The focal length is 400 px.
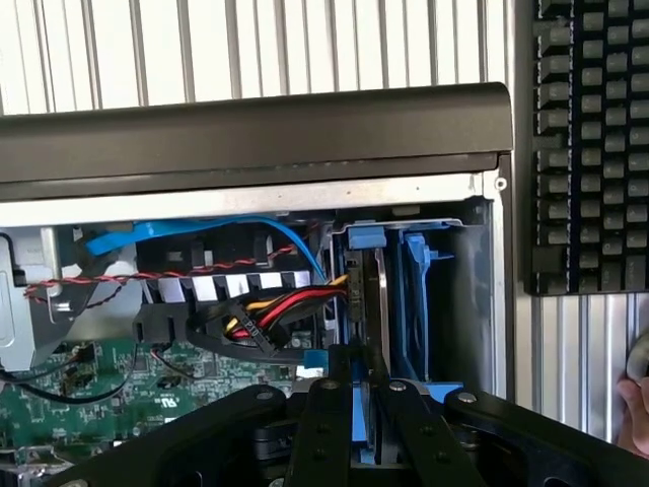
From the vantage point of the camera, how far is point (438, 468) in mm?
69

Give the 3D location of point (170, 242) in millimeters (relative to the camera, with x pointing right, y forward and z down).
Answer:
(-91, 237, -3)

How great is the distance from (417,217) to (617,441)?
1.091 feet

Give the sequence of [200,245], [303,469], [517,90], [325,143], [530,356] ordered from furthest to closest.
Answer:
[530,356] > [517,90] > [200,245] > [325,143] > [303,469]

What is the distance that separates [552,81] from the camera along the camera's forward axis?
0.967ft

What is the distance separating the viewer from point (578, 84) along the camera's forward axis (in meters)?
0.290

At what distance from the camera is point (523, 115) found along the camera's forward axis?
32.0 centimetres

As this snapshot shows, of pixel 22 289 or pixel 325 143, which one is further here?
pixel 22 289

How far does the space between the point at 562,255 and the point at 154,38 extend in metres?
0.375

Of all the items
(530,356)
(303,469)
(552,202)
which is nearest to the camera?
(303,469)

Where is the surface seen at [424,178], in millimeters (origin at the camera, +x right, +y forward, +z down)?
(41, 162, -28)

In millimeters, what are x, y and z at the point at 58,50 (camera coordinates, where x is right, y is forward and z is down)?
(-224, 332, -166)

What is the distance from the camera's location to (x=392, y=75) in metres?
0.330

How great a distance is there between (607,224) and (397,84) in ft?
0.642

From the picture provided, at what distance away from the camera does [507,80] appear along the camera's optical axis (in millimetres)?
325

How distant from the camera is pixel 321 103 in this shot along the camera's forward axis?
0.534 ft

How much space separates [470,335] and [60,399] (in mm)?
316

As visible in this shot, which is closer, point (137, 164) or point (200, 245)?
point (137, 164)

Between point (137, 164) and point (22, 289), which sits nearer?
point (137, 164)

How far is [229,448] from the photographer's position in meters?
0.091

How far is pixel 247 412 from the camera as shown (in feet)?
0.310

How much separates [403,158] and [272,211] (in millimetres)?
58

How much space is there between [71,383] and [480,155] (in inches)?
14.09
